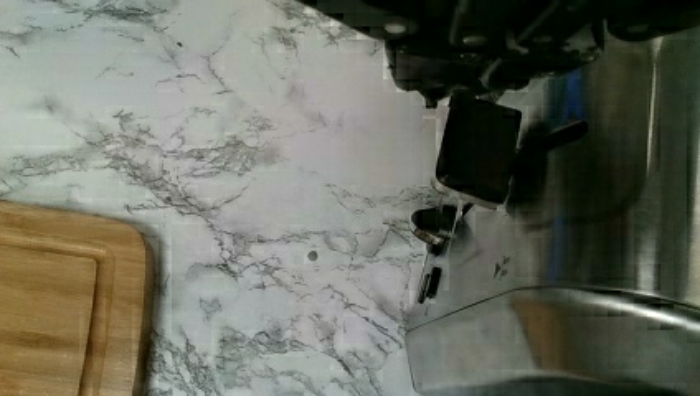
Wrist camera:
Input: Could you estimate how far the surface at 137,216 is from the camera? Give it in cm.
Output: 30.4
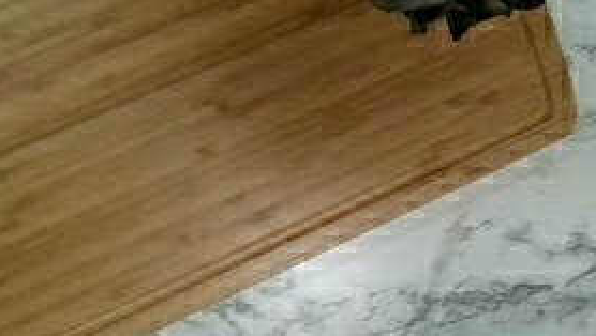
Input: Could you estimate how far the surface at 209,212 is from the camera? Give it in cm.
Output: 40.9
